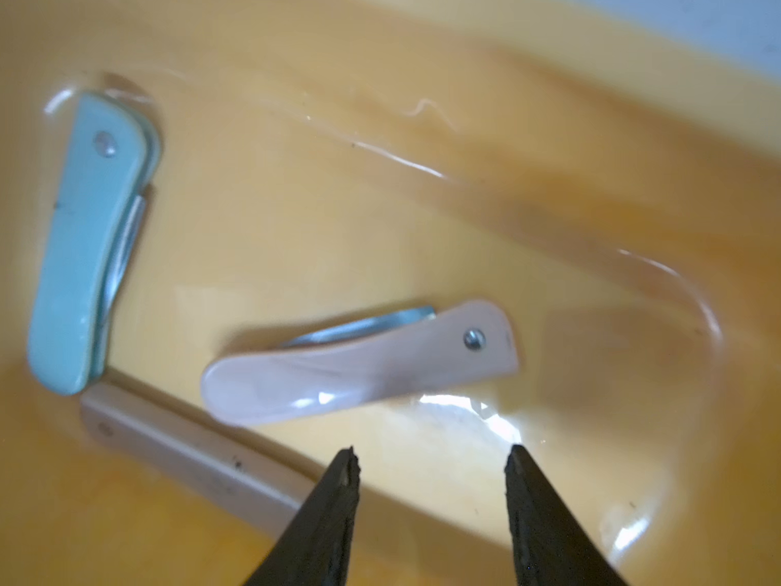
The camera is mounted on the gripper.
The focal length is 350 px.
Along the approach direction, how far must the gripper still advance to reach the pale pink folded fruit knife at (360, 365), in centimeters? 2.3 cm
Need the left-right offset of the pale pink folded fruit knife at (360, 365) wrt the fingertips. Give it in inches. left 0.9 in
